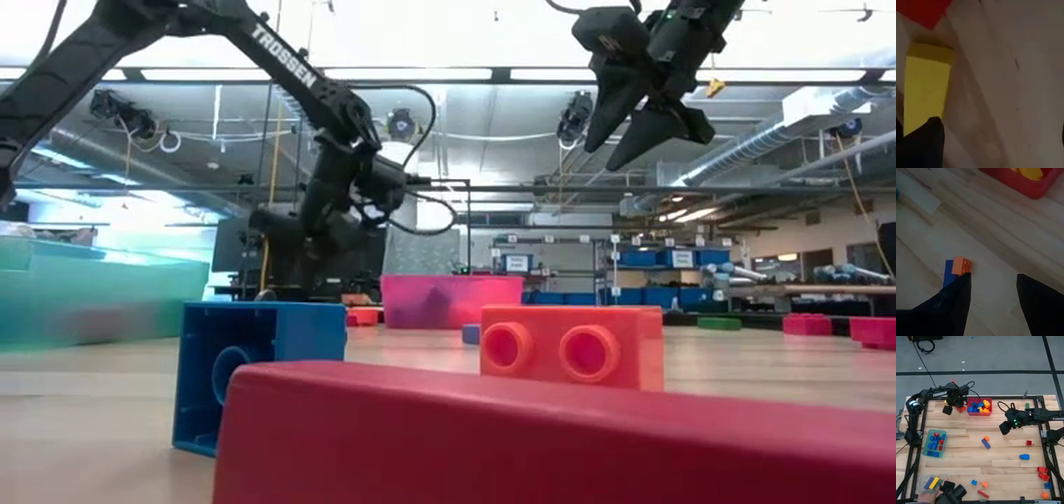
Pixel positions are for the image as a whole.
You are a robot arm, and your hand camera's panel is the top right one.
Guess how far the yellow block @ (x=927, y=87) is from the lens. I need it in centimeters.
Around 15 cm.
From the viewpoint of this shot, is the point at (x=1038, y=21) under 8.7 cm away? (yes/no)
No.
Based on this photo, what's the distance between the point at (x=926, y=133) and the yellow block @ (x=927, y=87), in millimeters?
Around 62 mm.
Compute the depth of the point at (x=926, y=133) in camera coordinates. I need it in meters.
Around 0.09 m.
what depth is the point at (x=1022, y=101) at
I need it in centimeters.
Around 17 cm.
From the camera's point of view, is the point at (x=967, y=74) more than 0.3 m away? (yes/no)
No.
